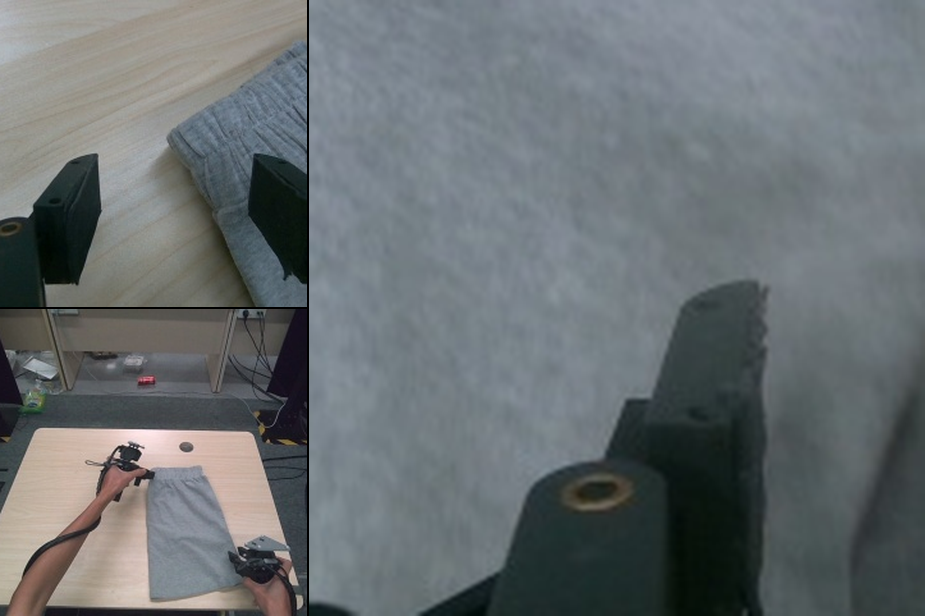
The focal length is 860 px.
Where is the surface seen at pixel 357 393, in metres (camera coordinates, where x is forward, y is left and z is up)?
(0.132, 0.036, -0.012)

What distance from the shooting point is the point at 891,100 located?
0.486ft

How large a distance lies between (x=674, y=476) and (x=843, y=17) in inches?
4.59

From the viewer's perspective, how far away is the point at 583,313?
136mm

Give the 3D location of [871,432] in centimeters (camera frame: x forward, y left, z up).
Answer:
(10.7, -3.3, -1.6)

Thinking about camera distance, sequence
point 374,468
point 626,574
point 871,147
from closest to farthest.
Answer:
point 626,574, point 374,468, point 871,147

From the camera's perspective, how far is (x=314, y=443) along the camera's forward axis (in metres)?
0.13

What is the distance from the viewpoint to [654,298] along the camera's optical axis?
134 millimetres

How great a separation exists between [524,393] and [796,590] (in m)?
0.05

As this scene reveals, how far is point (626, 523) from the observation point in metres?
0.07

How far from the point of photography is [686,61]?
0.16 m

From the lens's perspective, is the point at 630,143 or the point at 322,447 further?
the point at 630,143

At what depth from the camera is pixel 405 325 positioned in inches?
5.49

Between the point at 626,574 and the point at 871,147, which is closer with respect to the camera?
the point at 626,574

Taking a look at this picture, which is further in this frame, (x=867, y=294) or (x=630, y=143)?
(x=630, y=143)

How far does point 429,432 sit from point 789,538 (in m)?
0.05

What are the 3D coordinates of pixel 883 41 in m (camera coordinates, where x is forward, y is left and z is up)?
(0.154, -0.050, 0.050)

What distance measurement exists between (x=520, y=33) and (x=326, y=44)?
3.8 cm

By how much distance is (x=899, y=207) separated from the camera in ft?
0.45

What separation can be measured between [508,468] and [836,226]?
62mm

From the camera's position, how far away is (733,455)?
7.3cm

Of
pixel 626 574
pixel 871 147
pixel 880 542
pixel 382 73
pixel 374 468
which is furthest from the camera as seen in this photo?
pixel 382 73
